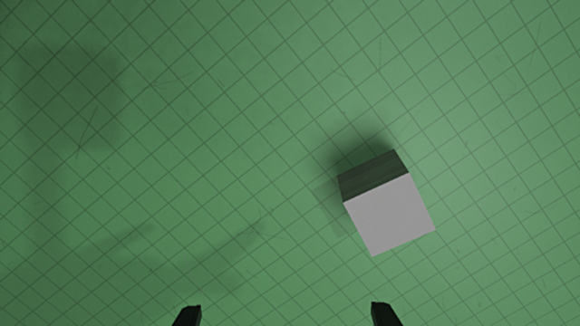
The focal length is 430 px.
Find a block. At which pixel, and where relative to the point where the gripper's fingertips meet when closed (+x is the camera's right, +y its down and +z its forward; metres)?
[384, 203], offset (0.043, -0.025, 0.064)

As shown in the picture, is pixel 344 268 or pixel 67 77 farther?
pixel 344 268

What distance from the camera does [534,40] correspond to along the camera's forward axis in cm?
19.7

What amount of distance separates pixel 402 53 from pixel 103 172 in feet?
0.526

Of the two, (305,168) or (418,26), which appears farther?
(305,168)

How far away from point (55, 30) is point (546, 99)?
9.16 inches

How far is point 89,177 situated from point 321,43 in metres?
0.137

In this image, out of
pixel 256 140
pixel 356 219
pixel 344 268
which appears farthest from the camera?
pixel 344 268

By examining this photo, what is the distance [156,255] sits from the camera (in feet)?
0.792

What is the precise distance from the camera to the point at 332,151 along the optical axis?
0.715ft

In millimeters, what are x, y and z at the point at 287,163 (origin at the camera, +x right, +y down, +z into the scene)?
(-1, 0, 221)

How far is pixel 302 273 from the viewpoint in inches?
9.60

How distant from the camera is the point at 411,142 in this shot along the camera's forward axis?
0.216 metres

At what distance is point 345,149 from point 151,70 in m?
0.101

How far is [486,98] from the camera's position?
207mm

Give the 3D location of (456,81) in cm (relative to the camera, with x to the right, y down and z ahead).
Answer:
(7.9, -3.8, 20.5)

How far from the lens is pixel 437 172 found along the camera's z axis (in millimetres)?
221

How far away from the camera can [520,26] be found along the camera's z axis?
19.5cm
